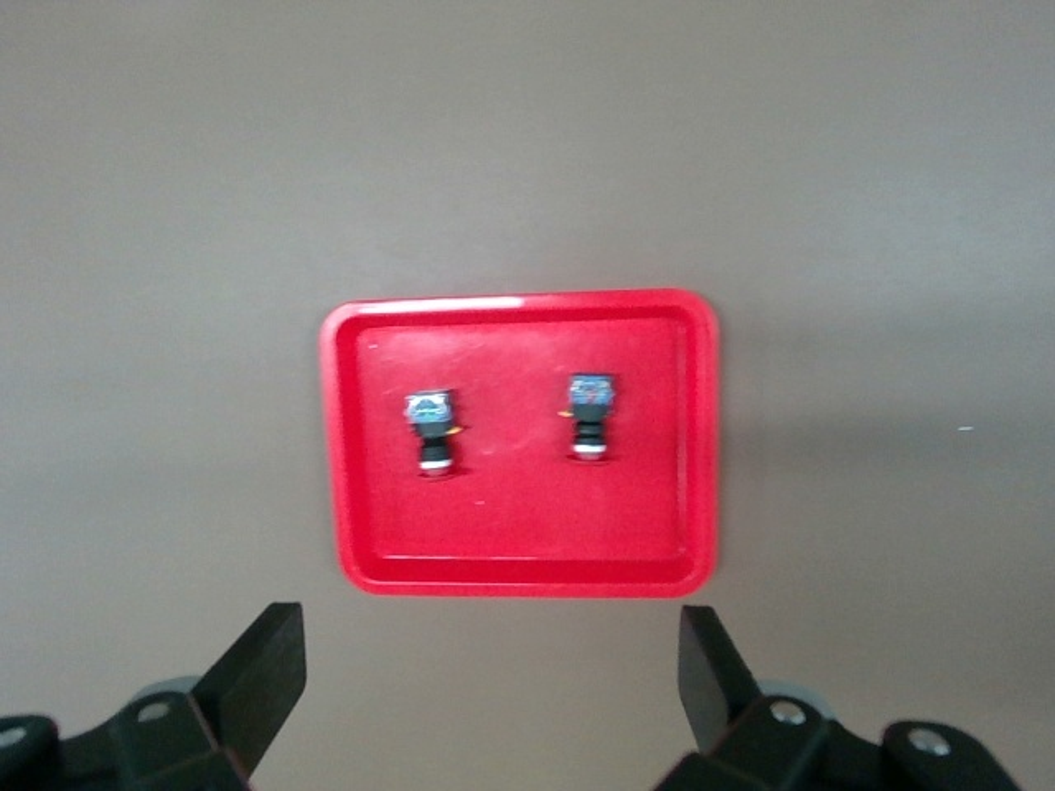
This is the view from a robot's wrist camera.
Could a parallel gripper set to 5.3 in close around the red tray at [529, 519]? Yes or no? No
Please report the distance between the lens and the red tray at [529, 519]. Measure in inches. Digits only. 23.1
